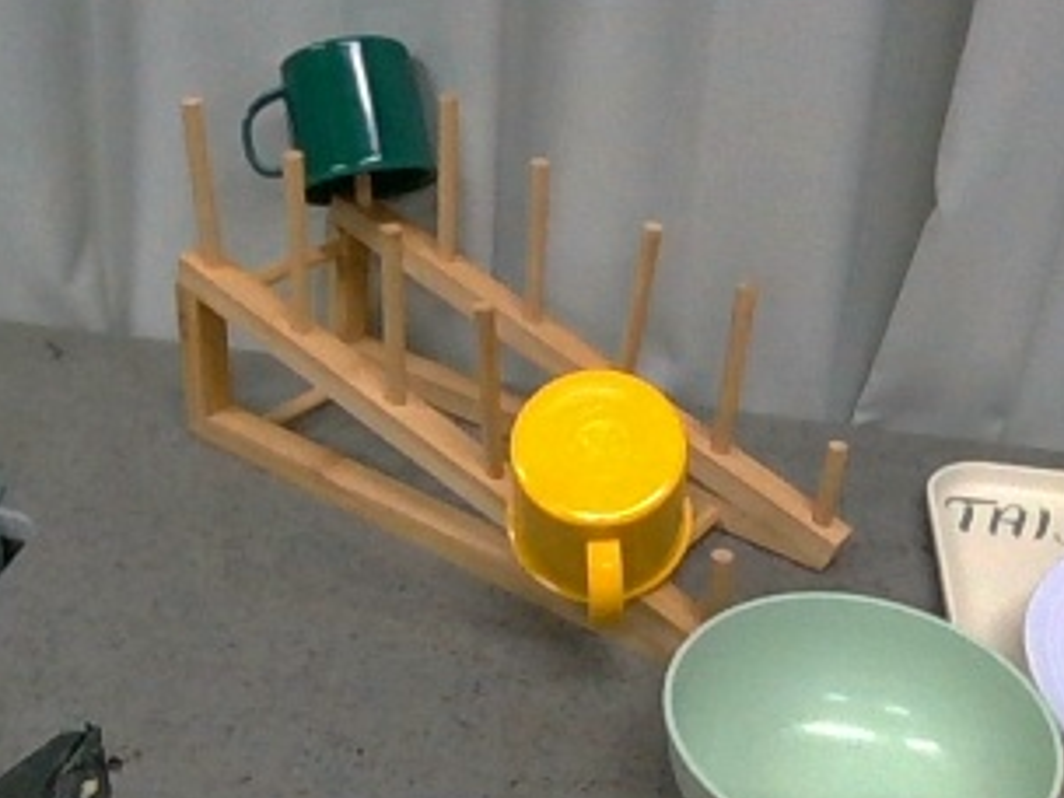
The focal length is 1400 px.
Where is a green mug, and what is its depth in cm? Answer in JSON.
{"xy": [351, 92], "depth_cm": 69.1}
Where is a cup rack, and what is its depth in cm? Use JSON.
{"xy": [397, 390], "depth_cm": 63.8}
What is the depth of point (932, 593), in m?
0.645
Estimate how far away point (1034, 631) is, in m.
0.590
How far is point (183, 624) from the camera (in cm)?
59.8
